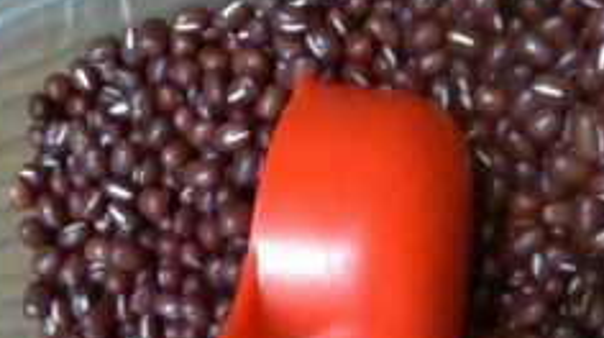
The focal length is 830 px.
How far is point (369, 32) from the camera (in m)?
0.154
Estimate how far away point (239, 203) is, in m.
0.159
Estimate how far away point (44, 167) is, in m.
0.179
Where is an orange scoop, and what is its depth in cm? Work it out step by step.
Pixel: (341, 336)
Edge pixels: (246, 256), (464, 311)
Size in pixels = √((464 - 246)² + (311 - 256)²) = 225 px
True size ≈ 3.8 cm
Distance from the camera = focal length × true size / size in pixels = 830 × 3.8 / 225 = 14.0 cm
